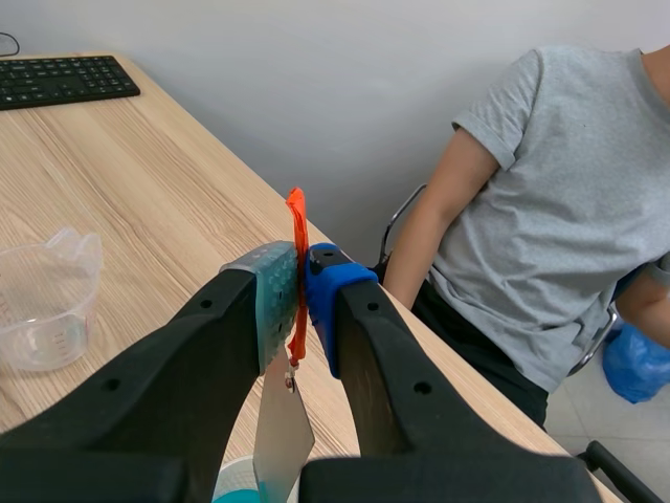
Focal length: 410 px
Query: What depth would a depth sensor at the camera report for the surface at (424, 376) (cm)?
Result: 6.9 centimetres
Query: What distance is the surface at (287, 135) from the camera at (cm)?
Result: 95.2 centimetres
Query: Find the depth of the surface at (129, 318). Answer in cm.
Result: 44.0 centimetres
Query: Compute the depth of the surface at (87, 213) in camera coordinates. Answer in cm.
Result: 51.8 centimetres
